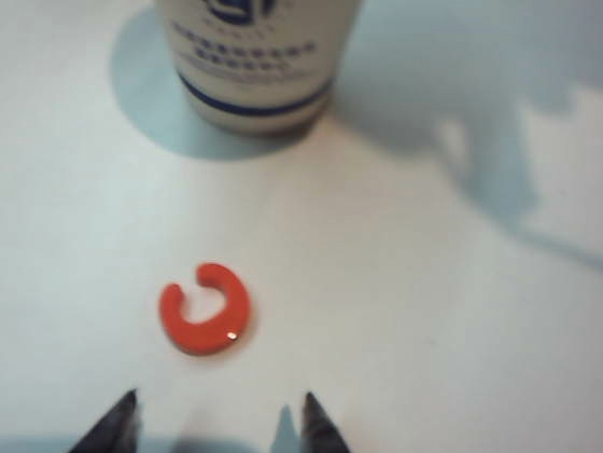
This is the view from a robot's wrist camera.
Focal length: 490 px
three-part end effector move to the paper cup at pixel (260, 25): 7 millimeters to the right, then 63 millimeters up, then 55 millimeters forward
